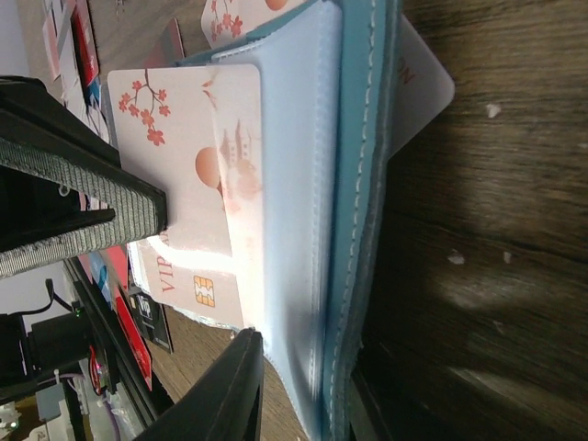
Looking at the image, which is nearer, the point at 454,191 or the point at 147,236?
the point at 454,191

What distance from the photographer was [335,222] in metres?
0.075

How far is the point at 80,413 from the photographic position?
1195mm

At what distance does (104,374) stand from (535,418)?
1.510ft

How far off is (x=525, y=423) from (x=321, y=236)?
0.050 metres

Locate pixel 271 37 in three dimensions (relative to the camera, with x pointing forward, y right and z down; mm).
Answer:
(86, -5, -44)

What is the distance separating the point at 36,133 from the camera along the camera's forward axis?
114 millimetres

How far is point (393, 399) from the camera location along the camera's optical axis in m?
0.059

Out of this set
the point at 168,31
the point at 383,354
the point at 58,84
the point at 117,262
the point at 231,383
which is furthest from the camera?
the point at 58,84

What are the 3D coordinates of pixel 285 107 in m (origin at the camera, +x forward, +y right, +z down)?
(0.083, -0.002, -0.026)

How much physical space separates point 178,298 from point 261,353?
5.9 cm

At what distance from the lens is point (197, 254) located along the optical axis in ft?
0.413

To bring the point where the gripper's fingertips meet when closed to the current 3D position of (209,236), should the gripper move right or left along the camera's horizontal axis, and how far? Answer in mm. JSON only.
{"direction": "left", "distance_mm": 29}

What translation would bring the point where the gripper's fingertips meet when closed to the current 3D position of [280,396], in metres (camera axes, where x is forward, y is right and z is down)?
(0.035, -0.006, 0.030)

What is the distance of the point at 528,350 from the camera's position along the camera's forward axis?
61mm

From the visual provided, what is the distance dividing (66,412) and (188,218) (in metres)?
1.471

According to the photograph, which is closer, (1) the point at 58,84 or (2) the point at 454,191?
(2) the point at 454,191

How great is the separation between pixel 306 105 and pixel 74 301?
22.21 inches

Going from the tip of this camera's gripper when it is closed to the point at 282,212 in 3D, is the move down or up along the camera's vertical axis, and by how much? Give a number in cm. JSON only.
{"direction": "up", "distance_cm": 3.6}

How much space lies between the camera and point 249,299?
112 millimetres

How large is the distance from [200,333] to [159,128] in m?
0.112

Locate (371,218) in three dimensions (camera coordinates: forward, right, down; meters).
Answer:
(0.071, 0.016, 0.000)

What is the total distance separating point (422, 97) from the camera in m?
0.068

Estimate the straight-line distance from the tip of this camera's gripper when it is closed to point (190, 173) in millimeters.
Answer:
64

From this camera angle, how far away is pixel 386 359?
3.43 inches

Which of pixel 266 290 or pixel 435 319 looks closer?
pixel 435 319

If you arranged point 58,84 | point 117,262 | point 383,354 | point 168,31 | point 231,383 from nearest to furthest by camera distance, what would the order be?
point 231,383 → point 383,354 → point 168,31 → point 117,262 → point 58,84
